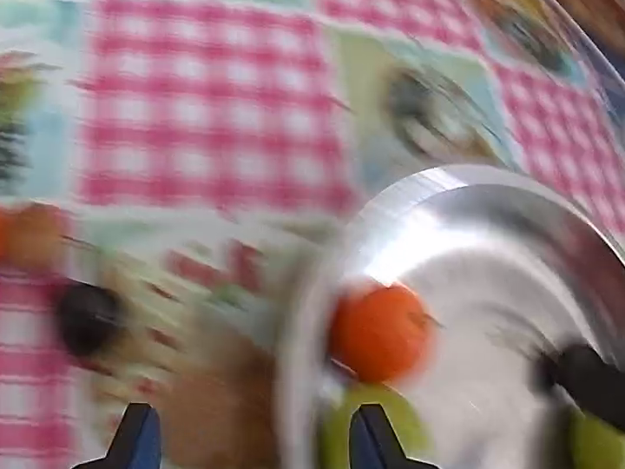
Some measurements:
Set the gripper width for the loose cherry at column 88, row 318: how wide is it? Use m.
0.025 metres.
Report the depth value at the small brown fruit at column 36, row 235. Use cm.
17.5 centimetres.
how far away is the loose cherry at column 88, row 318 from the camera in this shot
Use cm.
17.3 centimetres.
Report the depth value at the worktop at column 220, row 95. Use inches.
9.5 inches.
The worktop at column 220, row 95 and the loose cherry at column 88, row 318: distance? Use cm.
12.7 centimetres.
